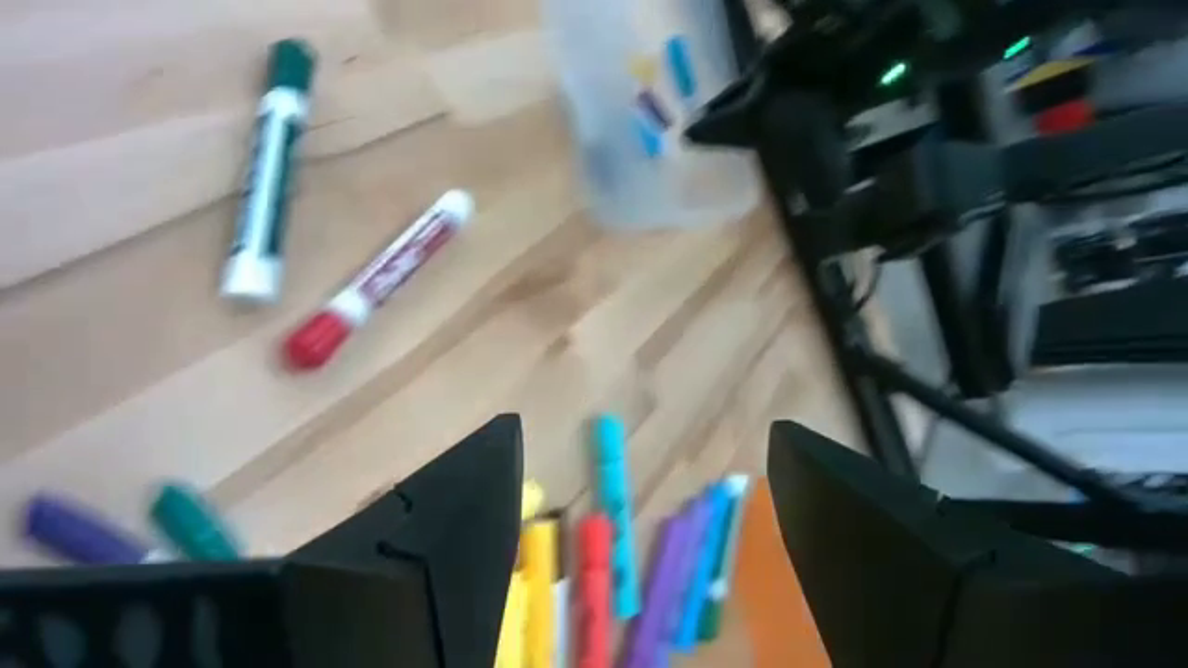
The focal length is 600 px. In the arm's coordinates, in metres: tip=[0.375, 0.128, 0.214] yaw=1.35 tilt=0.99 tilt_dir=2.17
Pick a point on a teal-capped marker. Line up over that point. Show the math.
Teal-capped marker: pixel (188, 520)
Where the gripper would land: (267, 492)
Gap right in the picture ≈ -0.028 m
Gap up in the picture ≈ -0.012 m
Picture right, in the arm's axes = (cos(yaw), sin(yaw)) = (cos(1.35), sin(1.35)) = (0.219, 0.976)
Picture up, in the arm's axes = (-sin(yaw), cos(yaw)) = (-0.976, 0.219)
Move = gap right × picture right + gap up × picture up = -0.028 × (0.219, 0.976) + (-0.012) × (-0.976, 0.219) = (0.006, -0.030) m
Goal = tip + move = (0.375, 0.128) + (0.006, -0.030) = (0.381, 0.098) m
Distance to move = √(0.006² + (-0.030)²) = 0.031 m
Lined up to begin with (within 0.02 m)? 0.031 ≥ 0.02, so no
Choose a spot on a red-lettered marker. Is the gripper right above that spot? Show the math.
Red-lettered marker: pixel (310, 344)
Where the gripper would land: (267, 492)
Gap right in the picture ≈ 0.001 m
Gap up in the picture ≈ 0.059 m
Picture right, in the arm's axes = (cos(yaw), sin(yaw)) = (cos(1.35), sin(1.35)) = (0.219, 0.976)
Picture up, in the arm's axes = (-sin(yaw), cos(yaw)) = (-0.976, 0.219)
Move = gap right × picture right + gap up × picture up = 0.001 × (0.219, 0.976) + 0.059 × (-0.976, 0.219) = (-0.057, 0.014) m
Goal = tip + move = (0.375, 0.128) + (-0.057, 0.014) = (0.318, 0.142) m
Distance to move = √((-0.057)² + 0.014²) = 0.059 m
Lined up (within 0.02 m)? 0.059 ≥ 0.02, so no
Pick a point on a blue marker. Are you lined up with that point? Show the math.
Blue marker: pixel (607, 425)
Where the gripper would land: (267, 492)
Gap right in the picture ≈ 0.186 m
Gap up in the picture ≈ 0.048 m
Picture right, in the arm's axes = (cos(yaw), sin(yaw)) = (cos(1.35), sin(1.35)) = (0.219, 0.976)
Picture up, in the arm's axes = (-sin(yaw), cos(yaw)) = (-0.976, 0.219)
Move = gap right × picture right + gap up × picture up = 0.186 × (0.219, 0.976) + 0.048 × (-0.976, 0.219) = (-0.006, 0.192) m
Goal = tip + move = (0.375, 0.128) + (-0.006, 0.192) = (0.369, 0.320) m
Distance to move = √((-0.006)² + 0.192²) = 0.192 m
Lined up (within 0.02 m)? 0.192 ≥ 0.02, so no
